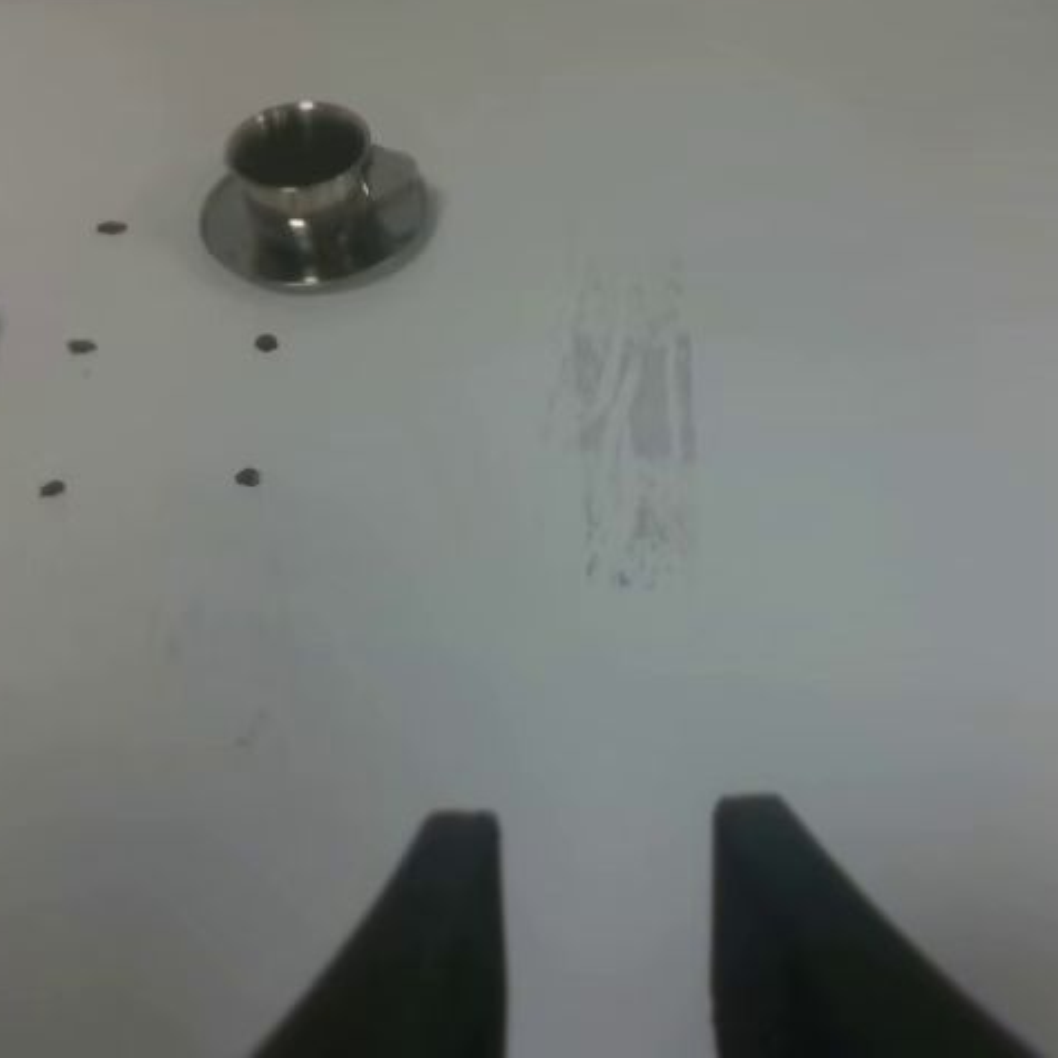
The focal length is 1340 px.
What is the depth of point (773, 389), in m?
0.492
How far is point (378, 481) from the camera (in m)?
0.472
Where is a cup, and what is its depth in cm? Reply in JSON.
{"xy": [300, 159], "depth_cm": 55.4}
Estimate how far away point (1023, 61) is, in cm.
62.4
